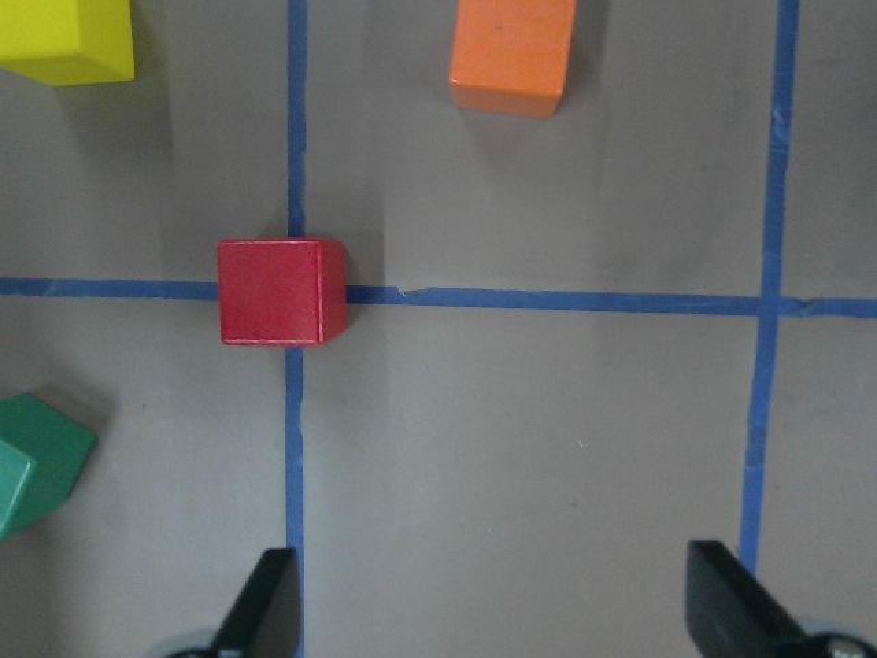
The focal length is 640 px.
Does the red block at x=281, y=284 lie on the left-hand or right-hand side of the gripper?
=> I'm going with left.
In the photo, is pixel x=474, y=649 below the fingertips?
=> Yes.
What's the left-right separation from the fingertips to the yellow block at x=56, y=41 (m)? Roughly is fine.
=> 0.19 m to the left, roughly.
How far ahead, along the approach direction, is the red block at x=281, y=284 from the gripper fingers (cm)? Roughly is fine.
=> 14 cm from the fingertips.
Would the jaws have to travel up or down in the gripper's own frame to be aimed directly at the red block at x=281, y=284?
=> In the gripper's frame, the vertical direction toward the red block at x=281, y=284 is up.
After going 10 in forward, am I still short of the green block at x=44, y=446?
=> No
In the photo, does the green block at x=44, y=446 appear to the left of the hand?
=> Yes
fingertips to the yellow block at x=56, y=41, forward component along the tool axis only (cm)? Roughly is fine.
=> Roughly 14 cm ahead of the tips.
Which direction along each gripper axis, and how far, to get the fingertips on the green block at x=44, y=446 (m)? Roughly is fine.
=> It's 0.21 m to the left, 0.02 m down and 0.16 m forward in the gripper's frame.
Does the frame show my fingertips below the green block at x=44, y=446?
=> Yes.
